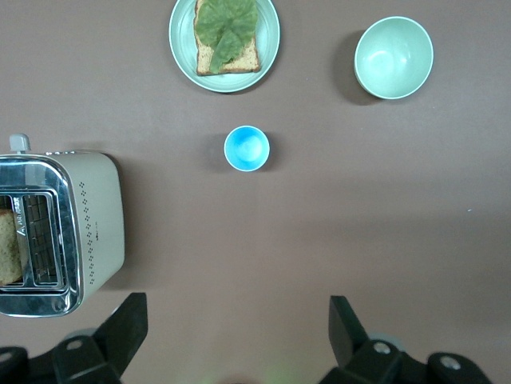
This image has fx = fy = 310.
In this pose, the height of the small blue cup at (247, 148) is 42 mm.
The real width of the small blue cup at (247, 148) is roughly 81 mm.
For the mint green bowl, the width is 133 mm.
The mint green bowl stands 53 mm high.
